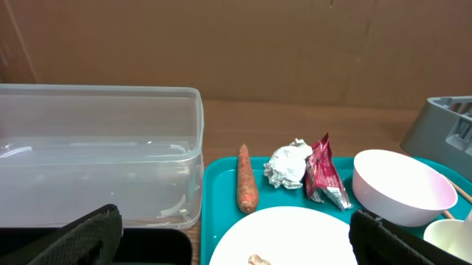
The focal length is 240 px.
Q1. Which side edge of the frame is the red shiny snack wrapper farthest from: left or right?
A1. left

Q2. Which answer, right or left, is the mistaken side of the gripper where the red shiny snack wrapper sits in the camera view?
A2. left

